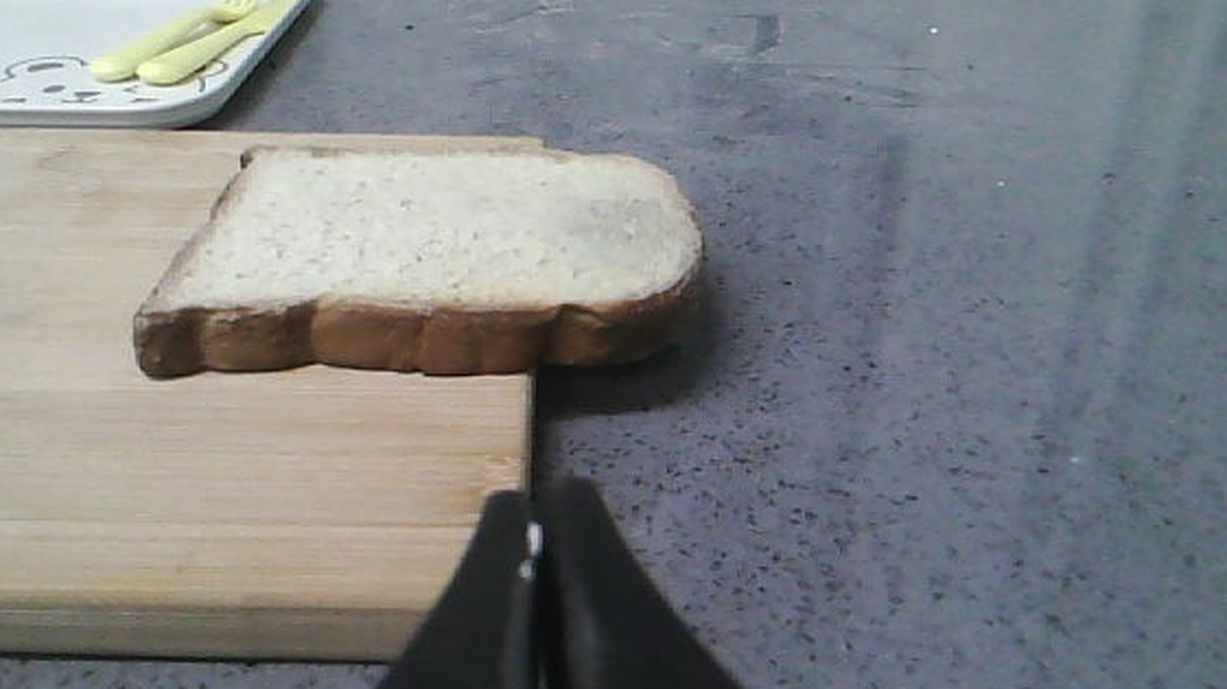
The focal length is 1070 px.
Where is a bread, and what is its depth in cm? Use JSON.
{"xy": [431, 259], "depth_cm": 27.9}
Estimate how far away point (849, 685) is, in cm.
19.8
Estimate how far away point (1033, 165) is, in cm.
42.4
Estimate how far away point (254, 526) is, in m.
0.212
